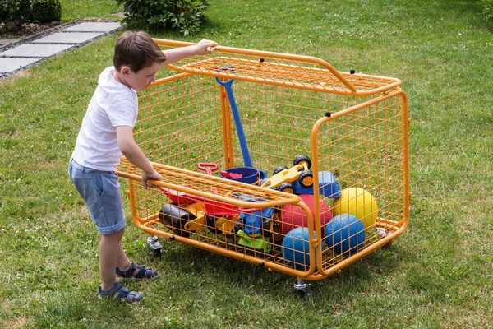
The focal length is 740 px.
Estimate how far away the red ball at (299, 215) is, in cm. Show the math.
Edge pixels: (279, 218), (331, 208)
Actual size: about 28.8 cm
Size in pixels = sqrt((331 - 279)^2 + (218 - 208)^2) = 53 px
Depth = focal length * actual size / size in pixels = 740 * 28.8 / 53 = 402.1 cm
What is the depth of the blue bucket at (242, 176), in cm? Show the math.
Edge pixels: (220, 171), (260, 178)
Actual size: about 25.2 cm
Size in pixels = sqrt((260 - 220)^2 + (178 - 171)^2) = 41 px
Depth = focal length * actual size / size in pixels = 740 * 25.2 / 41 = 454.8 cm
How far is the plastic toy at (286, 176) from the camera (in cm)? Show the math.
Edge pixels: (261, 187), (310, 159)
Actual size: about 31.5 cm
Size in pixels = sqrt((310 - 261)^2 + (187 - 159)^2) = 56 px
Depth = focal length * actual size / size in pixels = 740 * 31.5 / 56 = 416.2 cm
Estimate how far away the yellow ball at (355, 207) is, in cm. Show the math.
Edge pixels: (333, 201), (377, 219)
Actual size: about 26.5 cm
Size in pixels = sqrt((377 - 333)^2 + (219 - 201)^2) = 48 px
Depth = focal length * actual size / size in pixels = 740 * 26.5 / 48 = 408.5 cm
